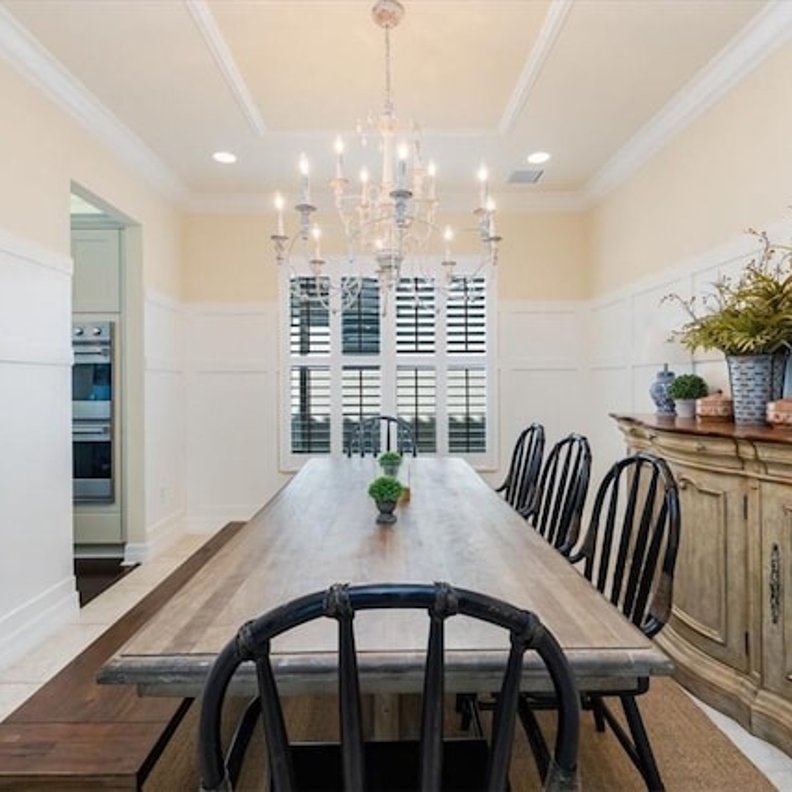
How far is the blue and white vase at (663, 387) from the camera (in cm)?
339.6
